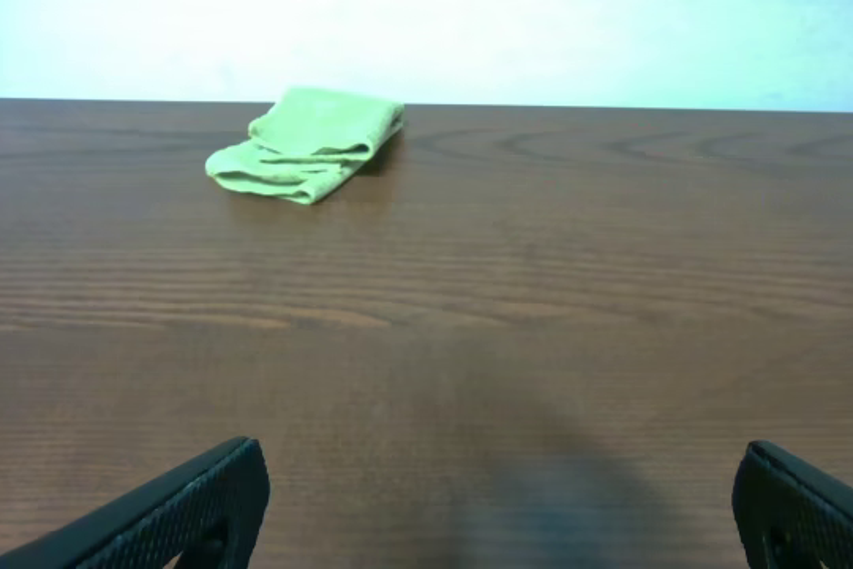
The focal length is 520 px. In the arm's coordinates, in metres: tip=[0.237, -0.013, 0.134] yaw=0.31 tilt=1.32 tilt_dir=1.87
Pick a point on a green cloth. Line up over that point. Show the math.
Green cloth: pixel (323, 131)
Going straight down, the gripper lands: below the picture
Offset right in the picture ≈ -0.154 m
Offset up in the picture ≈ 0.387 m
Picture right, in the arm's axes = (cos(yaw), sin(yaw)) = (cos(0.31), sin(0.31)) = (0.952, 0.305)
Picture up, in the arm's axes = (-sin(yaw), cos(yaw)) = (-0.305, 0.952)
Move = offset right * picture right + offset up * picture up = -0.154 * (0.952, 0.305) + 0.387 * (-0.305, 0.952) = (-0.265, 0.321) m
Goal = tip + move = (0.237, -0.013) + (-0.265, 0.321) = (-0.028, 0.308) m
Distance to move = sqrt((-0.265)^2 + 0.321^2) = 0.416 m
Lined up already (within 0.02 m)? 0.416 >= 0.02, so no
